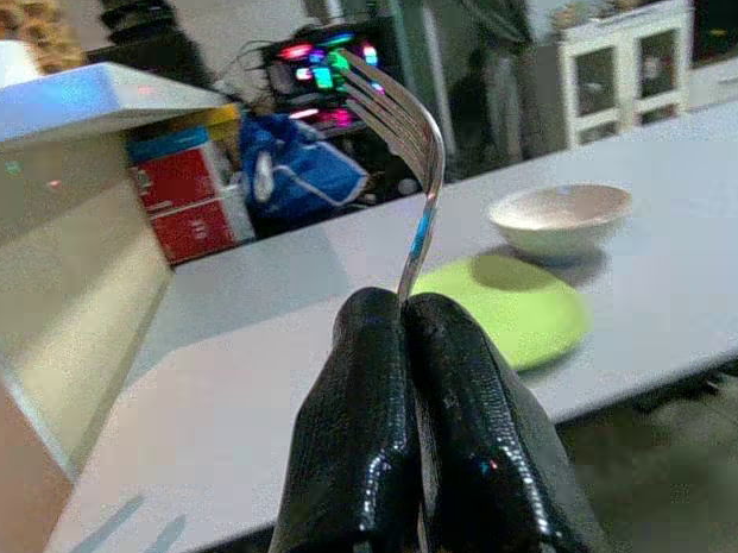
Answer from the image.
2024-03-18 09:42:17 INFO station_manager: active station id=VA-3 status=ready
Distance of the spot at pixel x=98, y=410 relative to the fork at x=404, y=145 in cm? 57.9 cm
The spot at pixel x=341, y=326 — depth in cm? 8.6 cm
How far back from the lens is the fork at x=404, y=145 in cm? 11.6 cm
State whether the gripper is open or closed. The gripper is closed on the handle of a fork.
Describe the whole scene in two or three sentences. A black gripper holds a metal fork upright above a white tabletop, with a flat green plate-like disc and a white bowl behind it. Further back are red boxes, a bright blue bag-like item and a dark device with colorful glowing lights. A white cabinet with panes in its doors stands in the background at the right.
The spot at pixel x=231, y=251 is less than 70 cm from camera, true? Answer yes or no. no
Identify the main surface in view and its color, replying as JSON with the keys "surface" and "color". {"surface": "tabletop", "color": "white"}
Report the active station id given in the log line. The active station id is VA-3.
